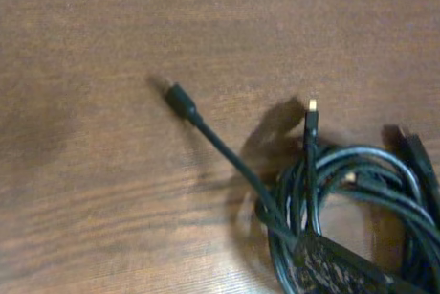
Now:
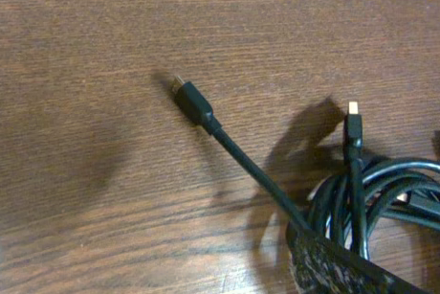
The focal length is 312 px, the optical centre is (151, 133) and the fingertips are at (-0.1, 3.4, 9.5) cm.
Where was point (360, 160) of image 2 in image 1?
[315, 148]
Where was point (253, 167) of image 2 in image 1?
[231, 154]
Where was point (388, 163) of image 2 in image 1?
[338, 150]
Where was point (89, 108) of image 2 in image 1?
[96, 105]
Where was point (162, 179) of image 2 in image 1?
[155, 163]
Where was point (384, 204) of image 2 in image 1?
[333, 184]
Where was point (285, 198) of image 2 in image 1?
[257, 180]
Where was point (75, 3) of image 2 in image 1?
[83, 20]
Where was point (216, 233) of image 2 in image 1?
[200, 207]
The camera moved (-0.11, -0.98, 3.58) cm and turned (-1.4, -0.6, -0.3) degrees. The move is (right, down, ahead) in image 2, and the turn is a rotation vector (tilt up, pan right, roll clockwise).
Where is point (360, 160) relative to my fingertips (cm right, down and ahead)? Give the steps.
In image 1: (315, 148)
Lens distortion: small
With the camera's turn undone = (315, 148) rotated by (1.4, 0.6, 0.3) degrees = (319, 141)
Parallax in x = 319 − 360 = -41 px
Pixels from centre = 319 − 151 = 168 px
Depth = (focal length × move right − pixels from centre × move ahead) ÷ parallax = (312 × (-0.11) − 168 × 3.58) ÷ (-41) = (-34.32 − 601.44) ÷ (-41) = -635.76 ÷ (-41) = 15.5 cm
Right of the camera = (x − centre x) × depth ÷ focal length = (360 − 151) × 15.5 ÷ 312 = 10.4 cm
Down from the camera = (y − centre y) × depth ÷ focal length = (160 − 133) × 15.5 ÷ 312 = 1.3 cm
Offset = (right, down, depth) − fingertips = (10.4, 1.3, 15.5) − (-0.1, 3.4, 9.5) = (10.5, -2.1, 6.0) cm
Between the fingers? no
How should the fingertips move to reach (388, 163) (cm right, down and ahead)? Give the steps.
In image 1: (338, 150)
Lens distortion: small
With the camera's turn undone = (338, 150) rotated by (1.4, 0.6, 0.3) degrees = (342, 143)
Parallax in x = 342 − 388 = -46 px
Pixels from centre = 342 − 151 = 191 px
Depth = (focal length × move right − pixels from centre × move ahead) ÷ parallax = (312 × (-0.11) − 191 × 3.58) ÷ (-46) = (-34.32 − 683.78) ÷ (-46) = -718.1 ÷ (-46) = 15.6 cm
Right of the camera ≈ 12.0 cm
Down from the camera ≈ 1.5 cm
Offset = (right, down, depth) − fingertips = (12.0, 1.5, 15.6) − (-0.1, 3.4, 9.5) = (12.1, -1.9, 6.1) cm
Between the fingers? no
